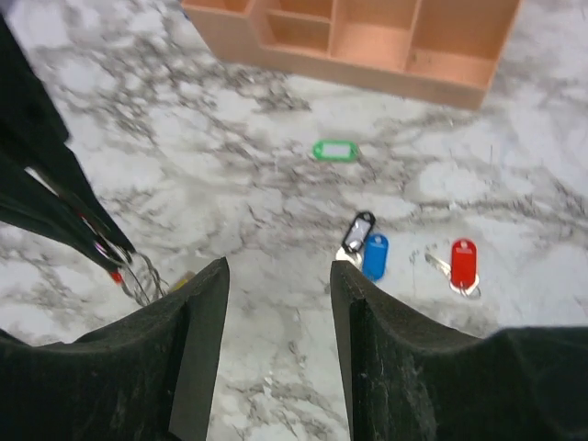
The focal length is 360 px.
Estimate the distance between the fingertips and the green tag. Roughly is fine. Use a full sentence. Measured at the fingertips, my distance to the green tag is 11 in.
